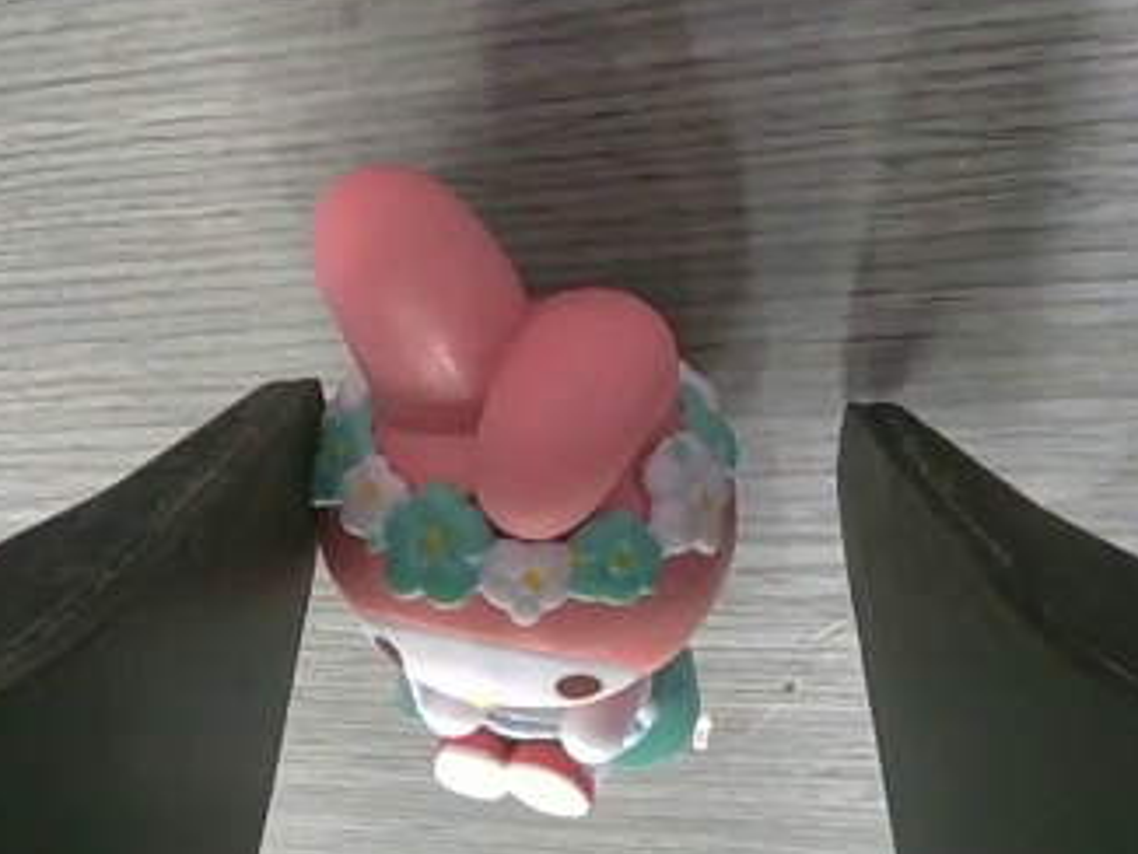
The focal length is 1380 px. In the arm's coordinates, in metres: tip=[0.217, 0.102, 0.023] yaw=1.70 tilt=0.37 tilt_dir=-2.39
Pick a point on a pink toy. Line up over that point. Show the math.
Pink toy: at (519, 460)
Spot straight below the gripper: (575, 422)
Gap right in the picture ≈ 0.000 m
Gap up in the picture ≈ 0.015 m (measured in the arm's xy plane; from this camera angle, the point appears below the landing spot)
Picture right, in the arm's axes = (cos(yaw), sin(yaw)) = (cos(1.70), sin(1.70)) = (-0.129, 0.992)
Picture up, in the arm's axes = (-sin(yaw), cos(yaw)) = (-0.992, -0.129)
Move = gap right * picture right + gap up * picture up = 0.000 * (-0.129, 0.992) + 0.015 * (-0.992, -0.129) = (-0.015, -0.002) m
New position = tip + move = (0.217, 0.102) + (-0.015, -0.002) = (0.202, 0.100) m
Length of the move = sqrt((-0.015)^2 + (-0.002)^2) = 0.015 m
Lined up before the move (within 0.02 m)? 0.015 < 0.02, so yes
